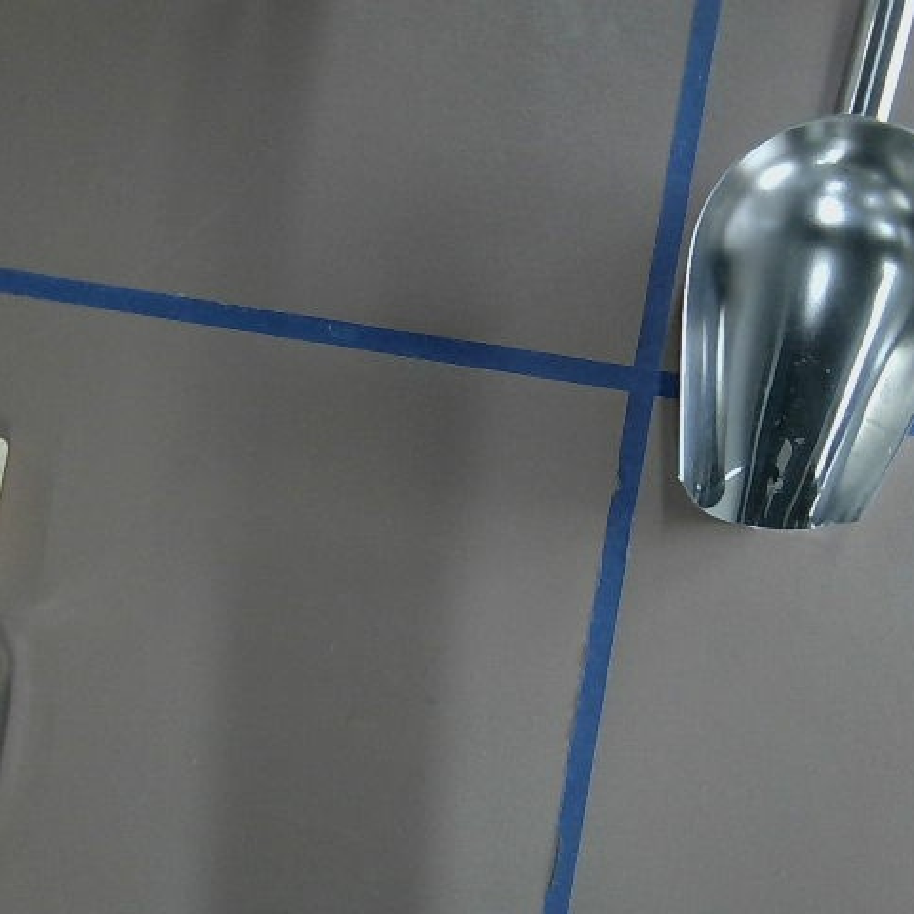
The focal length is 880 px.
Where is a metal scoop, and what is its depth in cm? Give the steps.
Position in the image: (827, 322)
Opposite edges: (734, 521), (902, 68)
Apparent size = √((902 - 734)² + (521 - 68)²) = 483 px
True size ≈ 18.7 cm
Distance from the camera = focal length · true size / apparent size = 880 · 18.7 / 483 = 34.1 cm
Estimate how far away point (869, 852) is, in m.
0.342
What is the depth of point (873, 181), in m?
0.309
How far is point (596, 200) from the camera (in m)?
0.348
